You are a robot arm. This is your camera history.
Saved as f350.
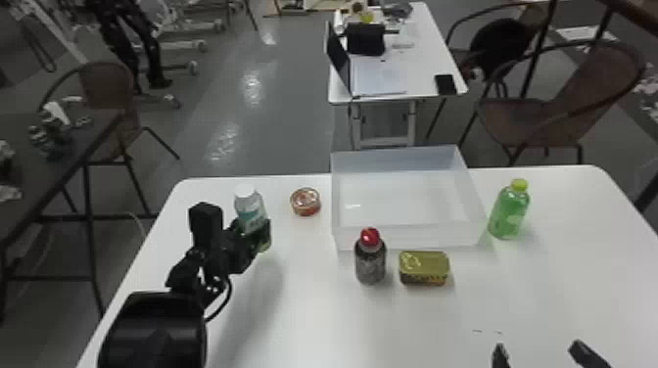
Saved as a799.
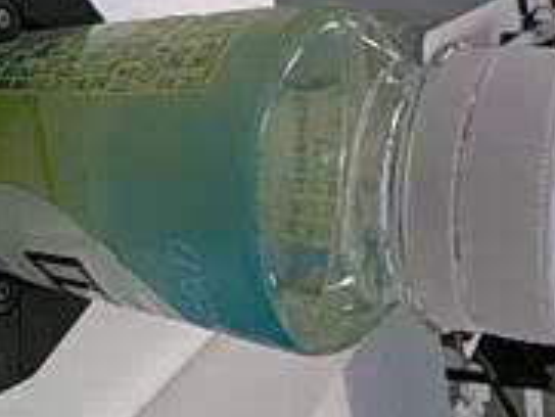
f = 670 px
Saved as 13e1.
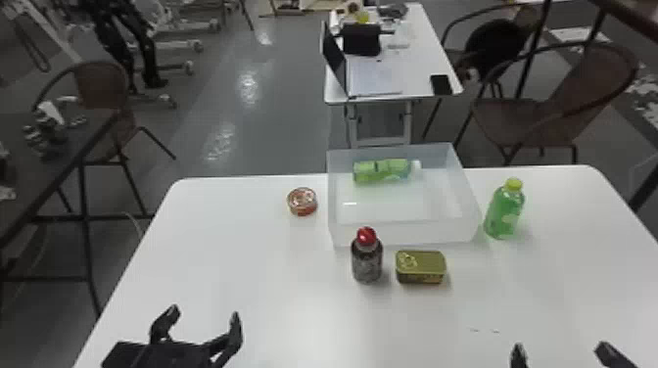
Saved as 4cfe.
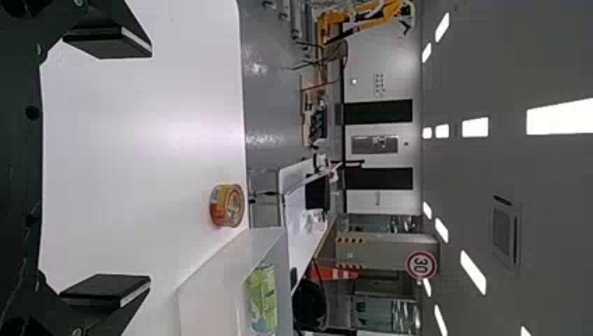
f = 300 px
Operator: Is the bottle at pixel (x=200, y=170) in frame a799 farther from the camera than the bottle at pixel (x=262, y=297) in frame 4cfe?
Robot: No.
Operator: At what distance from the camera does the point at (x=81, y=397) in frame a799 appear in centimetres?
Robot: 31.3 cm.
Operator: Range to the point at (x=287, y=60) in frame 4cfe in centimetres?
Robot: 405.5 cm.
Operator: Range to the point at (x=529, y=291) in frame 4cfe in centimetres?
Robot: 326.0 cm.
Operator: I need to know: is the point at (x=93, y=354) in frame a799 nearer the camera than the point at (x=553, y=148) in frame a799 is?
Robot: No.
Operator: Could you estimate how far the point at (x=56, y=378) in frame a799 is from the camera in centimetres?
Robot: 30.1 cm.
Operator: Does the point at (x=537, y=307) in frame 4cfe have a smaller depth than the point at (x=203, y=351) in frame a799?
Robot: No.
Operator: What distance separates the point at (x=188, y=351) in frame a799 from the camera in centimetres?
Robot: 37.1 cm.
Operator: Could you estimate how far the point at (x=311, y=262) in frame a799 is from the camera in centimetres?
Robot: 10.0 cm.
